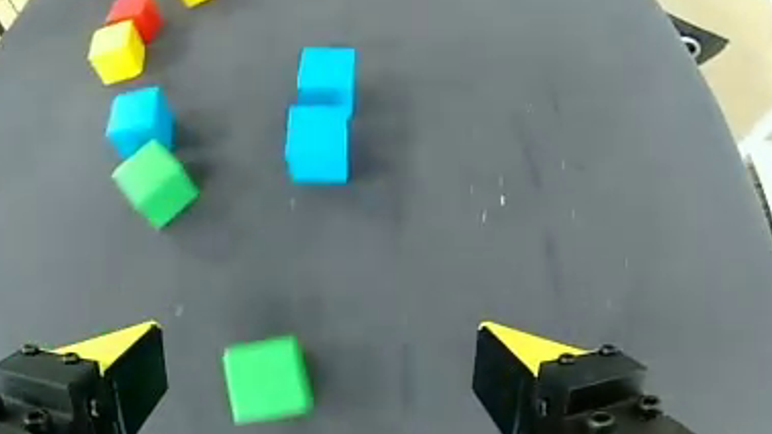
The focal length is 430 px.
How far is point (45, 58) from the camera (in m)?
0.308
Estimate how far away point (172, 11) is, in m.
0.322
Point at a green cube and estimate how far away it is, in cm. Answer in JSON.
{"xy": [265, 371], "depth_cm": 15.8}
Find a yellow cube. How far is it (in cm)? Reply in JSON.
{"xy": [115, 56], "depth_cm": 26.4}
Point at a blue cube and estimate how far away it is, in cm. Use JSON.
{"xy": [314, 127], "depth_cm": 21.7}
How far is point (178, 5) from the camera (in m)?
0.326
